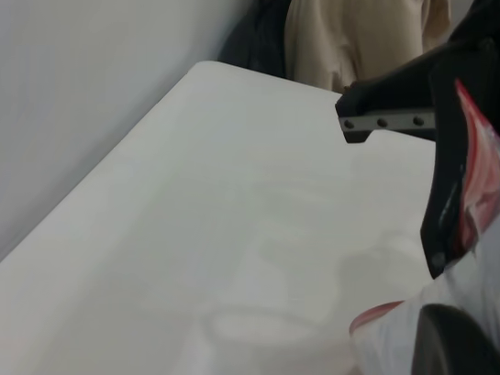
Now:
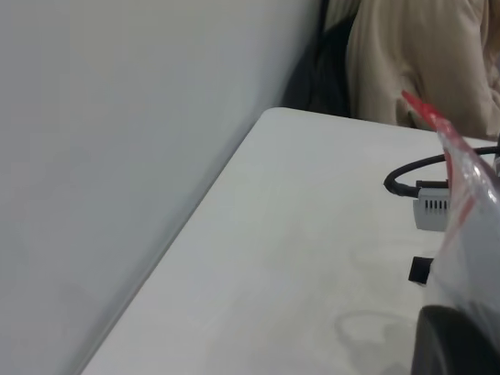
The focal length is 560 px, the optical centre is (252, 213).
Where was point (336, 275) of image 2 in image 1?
[259, 228]
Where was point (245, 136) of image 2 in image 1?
[174, 85]
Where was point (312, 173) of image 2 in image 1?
[243, 129]
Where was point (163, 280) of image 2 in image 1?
[67, 216]
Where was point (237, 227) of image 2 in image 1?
[157, 172]
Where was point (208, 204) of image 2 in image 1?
[127, 146]
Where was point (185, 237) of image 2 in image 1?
[98, 176]
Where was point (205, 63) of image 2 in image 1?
out of view
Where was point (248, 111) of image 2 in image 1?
[179, 59]
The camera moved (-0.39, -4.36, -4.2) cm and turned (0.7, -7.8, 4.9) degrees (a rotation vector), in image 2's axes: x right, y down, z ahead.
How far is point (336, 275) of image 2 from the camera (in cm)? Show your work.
In image 1: (259, 228)
Lens distortion: small
Corrected for the turn = (259, 228) rotated by (-0.7, 7.8, -4.9) degrees = (337, 231)
Parallax in y = 231 - 275 = -44 px
Pixels from centre = 231 - 213 = 18 px
Depth = (focal length * move down - pixels from centre * move ahead) / parallax = (560 * (-4.36) - 18 * (-4.2)) / (-44) = (-2441.6 - (-75.6)) / (-44) = -2366 / (-44) = 53.8 cm
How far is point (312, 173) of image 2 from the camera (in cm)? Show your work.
In image 1: (243, 129)
Lens distortion: small
Corrected for the turn = (243, 129) rotated by (-0.7, 7.8, -4.9) degrees = (313, 133)
Parallax in y = 133 - 173 = -40 px
Pixels from centre = 133 - 213 = -80 px
Depth = (focal length * move down - pixels from centre * move ahead) / parallax = (560 * (-4.36) - (-80) * (-4.2)) / (-40) = (-2441.6 - 336) / (-40) = -2777.6 / (-40) = 69.4 cm
